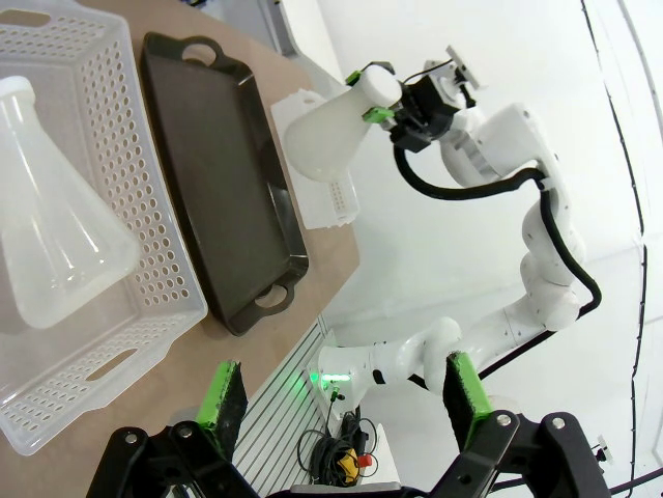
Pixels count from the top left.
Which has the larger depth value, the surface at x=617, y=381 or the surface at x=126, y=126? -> the surface at x=617, y=381
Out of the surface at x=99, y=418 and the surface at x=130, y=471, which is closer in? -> the surface at x=130, y=471
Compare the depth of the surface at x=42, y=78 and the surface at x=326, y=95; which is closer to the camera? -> the surface at x=42, y=78
